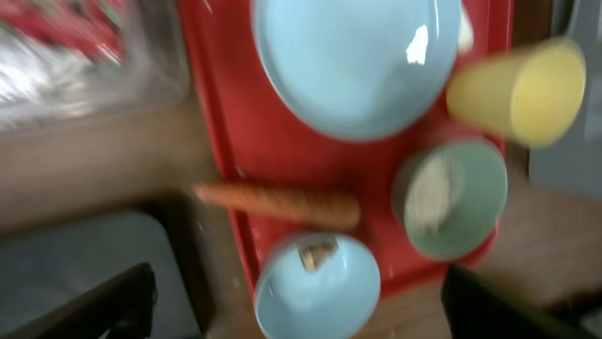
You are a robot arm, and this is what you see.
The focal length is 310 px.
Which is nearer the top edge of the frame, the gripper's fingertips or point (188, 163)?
point (188, 163)

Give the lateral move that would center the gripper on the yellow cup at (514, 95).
0.164 meters to the right

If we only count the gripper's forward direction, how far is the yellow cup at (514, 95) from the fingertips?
0.162 meters

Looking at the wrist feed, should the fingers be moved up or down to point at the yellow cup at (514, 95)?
up

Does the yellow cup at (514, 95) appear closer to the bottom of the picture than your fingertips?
no

